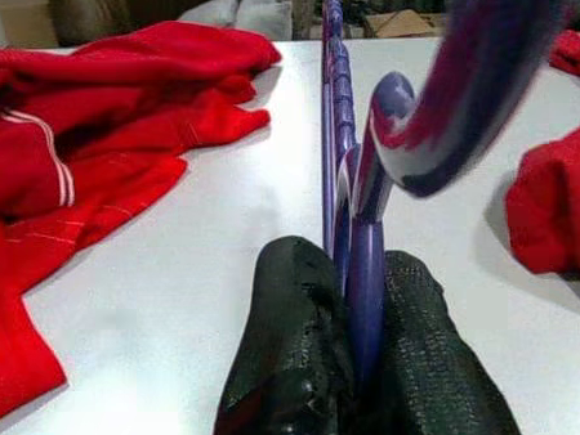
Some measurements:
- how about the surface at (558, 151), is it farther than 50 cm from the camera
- no
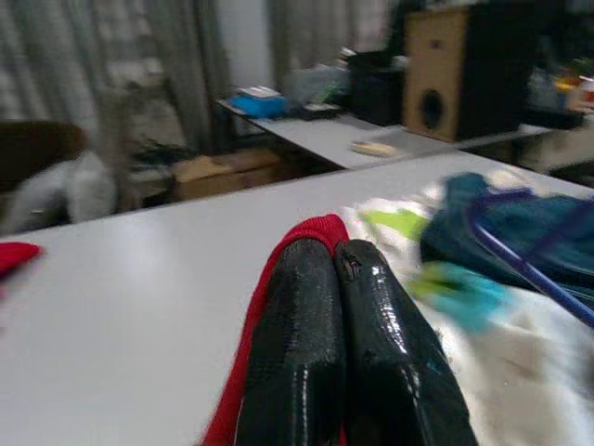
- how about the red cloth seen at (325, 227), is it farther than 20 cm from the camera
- no
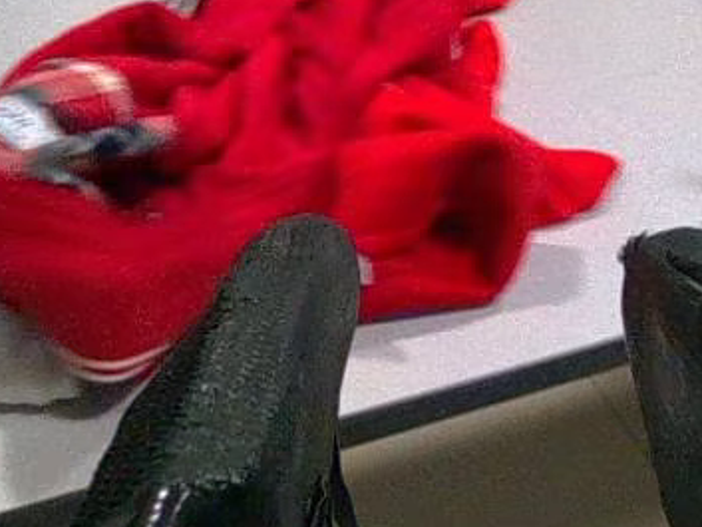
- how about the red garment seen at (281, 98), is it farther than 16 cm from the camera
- yes
